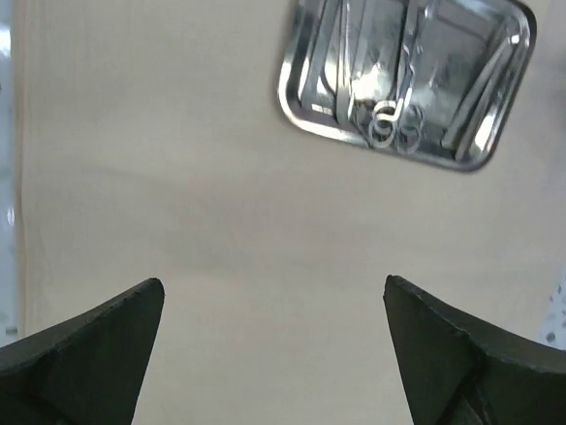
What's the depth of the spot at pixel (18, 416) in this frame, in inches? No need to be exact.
3
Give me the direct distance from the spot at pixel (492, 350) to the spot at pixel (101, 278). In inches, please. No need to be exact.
12
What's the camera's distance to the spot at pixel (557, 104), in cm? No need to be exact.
40
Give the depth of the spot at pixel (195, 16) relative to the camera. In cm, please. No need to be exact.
28
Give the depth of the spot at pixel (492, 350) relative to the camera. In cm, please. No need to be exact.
8
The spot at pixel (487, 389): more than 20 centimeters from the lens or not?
No
